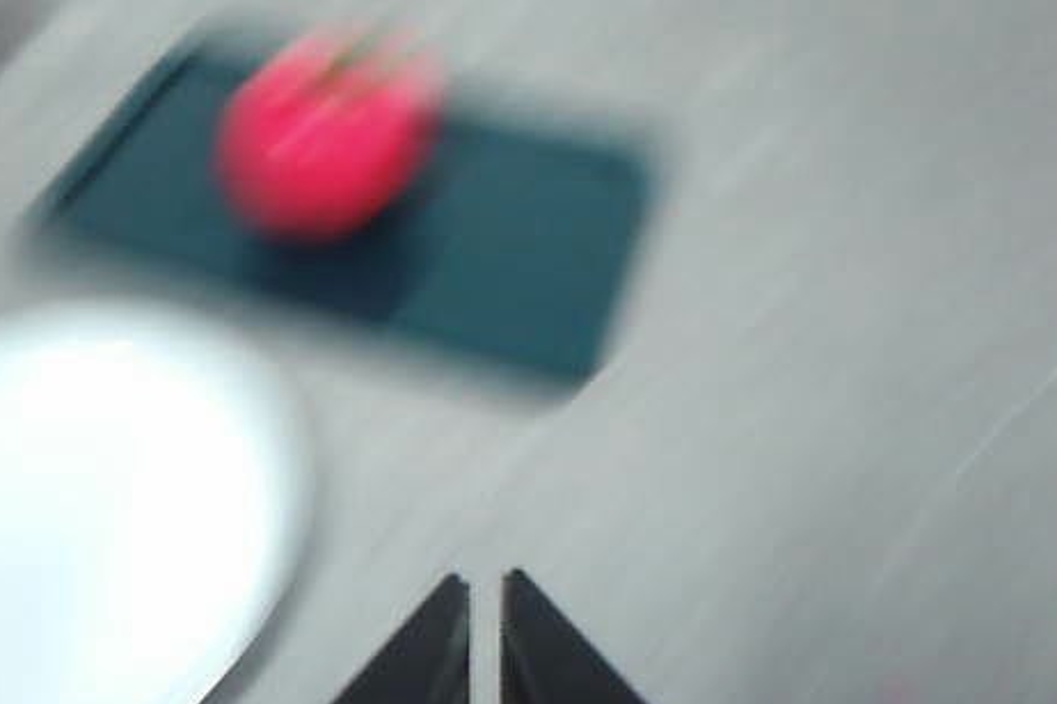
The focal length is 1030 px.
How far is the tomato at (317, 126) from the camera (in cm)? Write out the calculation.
Actual size ≈ 7.7 cm
Edges: (259, 68), (392, 201)
Size in the image = √((392 − 259)² + (201 − 68)²) = 188 px
Distance = focal length × actual size ÷ size in the image = 1030 × 7.7 ÷ 188 = 42.2 cm
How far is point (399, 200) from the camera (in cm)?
49.0
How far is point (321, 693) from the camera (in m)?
0.345
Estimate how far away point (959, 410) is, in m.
0.430
